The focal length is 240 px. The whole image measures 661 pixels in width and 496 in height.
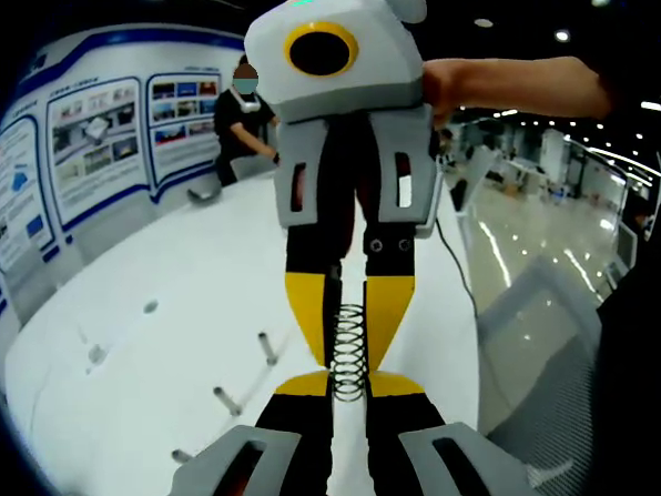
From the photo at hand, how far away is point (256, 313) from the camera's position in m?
0.38

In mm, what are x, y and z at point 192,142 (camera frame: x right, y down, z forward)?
(-1428, -1099, 1953)

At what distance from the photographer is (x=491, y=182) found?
460.0cm

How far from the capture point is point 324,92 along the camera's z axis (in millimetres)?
88

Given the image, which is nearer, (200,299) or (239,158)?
(200,299)

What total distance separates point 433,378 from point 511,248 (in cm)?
278.3

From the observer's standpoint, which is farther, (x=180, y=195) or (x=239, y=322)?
(x=180, y=195)

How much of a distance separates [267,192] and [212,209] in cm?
27.2

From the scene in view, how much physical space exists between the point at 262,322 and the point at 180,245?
44.7 cm

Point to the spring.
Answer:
(348, 354)

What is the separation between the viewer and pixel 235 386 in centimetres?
25.3

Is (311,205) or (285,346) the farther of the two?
(285,346)

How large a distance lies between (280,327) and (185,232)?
57.4cm

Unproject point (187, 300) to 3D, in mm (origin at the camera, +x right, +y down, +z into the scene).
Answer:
(-287, 100, 402)

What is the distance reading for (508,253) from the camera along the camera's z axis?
2.07 metres

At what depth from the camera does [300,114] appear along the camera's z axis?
106mm

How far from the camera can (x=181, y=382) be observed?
0.25m

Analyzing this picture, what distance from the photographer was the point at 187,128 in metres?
1.84
